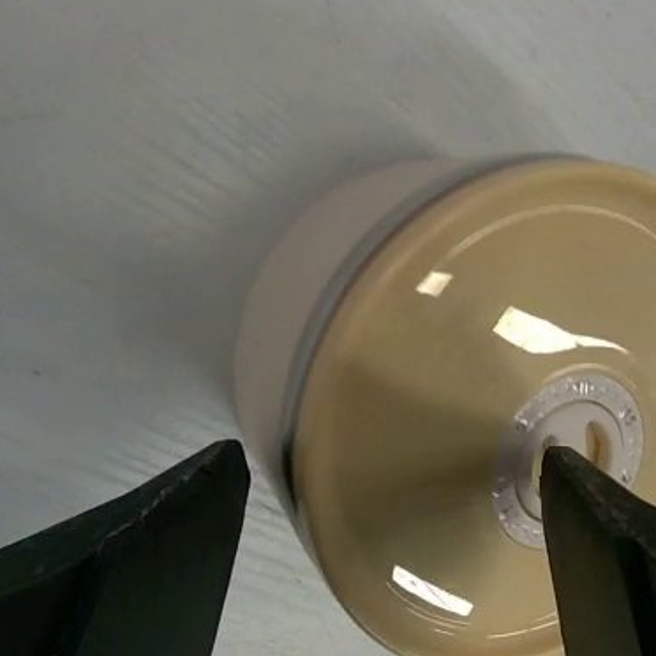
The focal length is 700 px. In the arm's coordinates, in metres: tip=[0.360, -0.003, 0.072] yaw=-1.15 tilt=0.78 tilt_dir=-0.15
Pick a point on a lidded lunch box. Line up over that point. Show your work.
Lidded lunch box: pixel (519, 448)
Spot straight below the gripper: (390, 460)
Offset right in the picture ≈ 0.024 m
Offset up in the picture ≈ 0.003 m
Picture right, in the arm's axes = (cos(yaw), sin(yaw)) = (cos(-1.15), sin(-1.15)) = (0.408, -0.913)
Picture up, in the arm's axes = (-sin(yaw), cos(yaw)) = (0.913, 0.408)
Move = offset right · picture right + offset up · picture up = 0.024 · (0.408, -0.913) + 0.003 · (0.913, 0.408) = (0.013, -0.021) m
Goal = tip + move = (0.360, -0.003) + (0.013, -0.021) = (0.373, -0.024) m
Distance to move = √(0.013² + (-0.021)²) = 0.025 m
Already lined up (within 0.02 m)? 0.025 ≥ 0.02, so no
